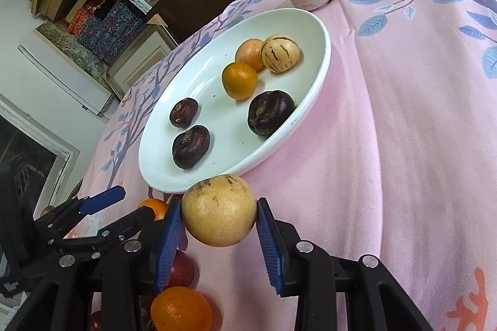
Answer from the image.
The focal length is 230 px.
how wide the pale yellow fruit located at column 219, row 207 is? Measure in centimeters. 3.8cm.
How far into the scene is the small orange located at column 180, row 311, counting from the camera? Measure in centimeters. 11.5cm.
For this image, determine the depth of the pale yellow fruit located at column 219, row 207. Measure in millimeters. 103mm.
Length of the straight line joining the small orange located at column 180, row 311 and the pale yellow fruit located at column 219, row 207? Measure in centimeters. 8.1cm.
